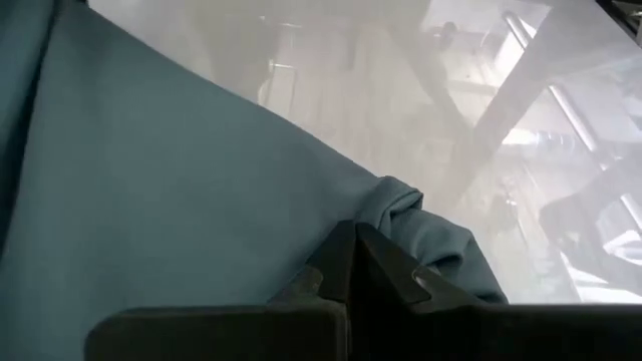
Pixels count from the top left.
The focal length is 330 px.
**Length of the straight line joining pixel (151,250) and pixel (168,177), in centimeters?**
Roughly 2.9 cm.

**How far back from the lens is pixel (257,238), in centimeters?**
Roughly 12.1 cm.

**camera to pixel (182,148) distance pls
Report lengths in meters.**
Roughly 0.136 m.

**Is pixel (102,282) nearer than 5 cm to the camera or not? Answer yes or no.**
No.

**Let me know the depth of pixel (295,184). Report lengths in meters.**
Roughly 0.131 m.

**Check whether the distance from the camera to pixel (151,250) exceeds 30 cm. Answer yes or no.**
No.

